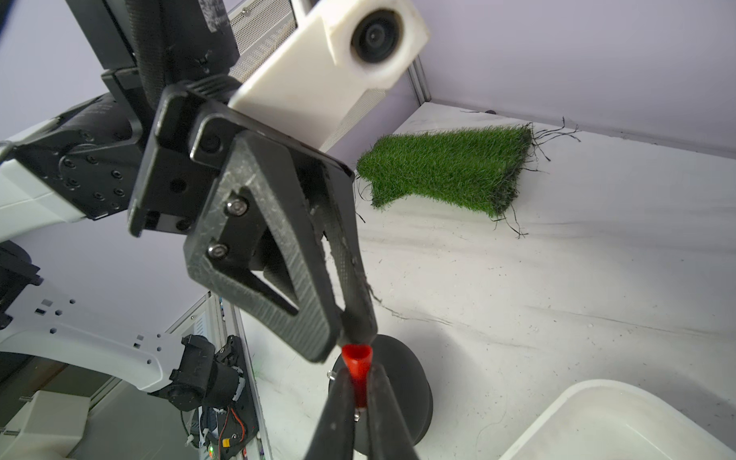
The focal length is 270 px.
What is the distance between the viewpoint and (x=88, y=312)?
0.32 m

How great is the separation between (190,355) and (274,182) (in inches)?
17.58

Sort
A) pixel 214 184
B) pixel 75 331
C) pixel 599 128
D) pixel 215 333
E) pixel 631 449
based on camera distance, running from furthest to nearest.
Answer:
1. pixel 215 333
2. pixel 599 128
3. pixel 75 331
4. pixel 631 449
5. pixel 214 184

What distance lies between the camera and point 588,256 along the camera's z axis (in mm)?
368

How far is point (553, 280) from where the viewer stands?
0.37 metres

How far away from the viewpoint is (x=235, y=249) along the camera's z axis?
114 mm

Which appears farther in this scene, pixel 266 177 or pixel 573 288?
pixel 573 288

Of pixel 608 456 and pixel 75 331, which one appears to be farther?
pixel 75 331

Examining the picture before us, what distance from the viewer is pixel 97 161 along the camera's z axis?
0.16 meters

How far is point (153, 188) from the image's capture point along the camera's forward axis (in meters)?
0.11

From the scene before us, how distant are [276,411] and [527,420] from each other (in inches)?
14.19

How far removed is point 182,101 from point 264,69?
0.03 m

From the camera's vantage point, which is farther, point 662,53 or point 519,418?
point 662,53

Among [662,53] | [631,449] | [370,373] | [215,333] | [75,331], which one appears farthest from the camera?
[215,333]

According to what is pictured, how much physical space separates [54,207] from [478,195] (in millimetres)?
481

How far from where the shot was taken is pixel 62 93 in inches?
17.26

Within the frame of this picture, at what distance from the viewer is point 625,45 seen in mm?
389

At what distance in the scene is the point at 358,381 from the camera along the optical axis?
86mm

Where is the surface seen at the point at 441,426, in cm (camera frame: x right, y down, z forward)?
(8.9, 22.2, 33.4)

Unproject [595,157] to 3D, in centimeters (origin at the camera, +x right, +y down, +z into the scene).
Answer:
(35.8, -10.7, 44.0)

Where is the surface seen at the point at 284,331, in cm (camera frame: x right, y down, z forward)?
(-2.8, 3.1, 8.9)

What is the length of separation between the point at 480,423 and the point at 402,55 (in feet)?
1.20

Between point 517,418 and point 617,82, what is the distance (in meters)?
0.47
